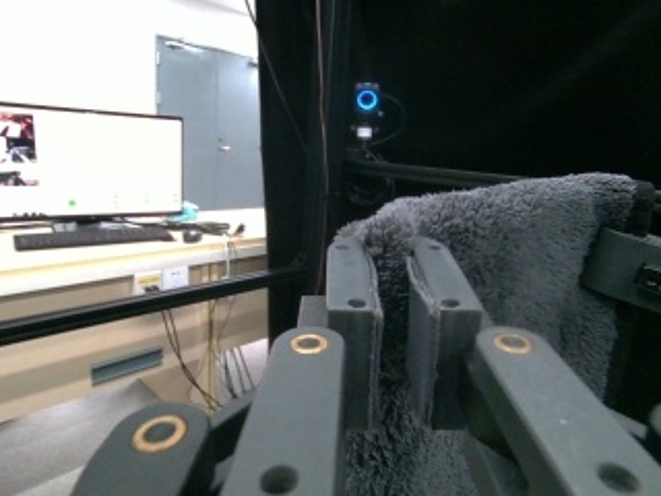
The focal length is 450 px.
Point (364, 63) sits 1.3 m from the camera.
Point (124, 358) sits 1.4 m from the camera.
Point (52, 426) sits 1.7 m from the camera.
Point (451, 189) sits 1.2 m from the camera.
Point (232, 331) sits 1.6 m from the camera.
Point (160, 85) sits 4.3 m from the camera.
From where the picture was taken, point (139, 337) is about 1.4 m away.
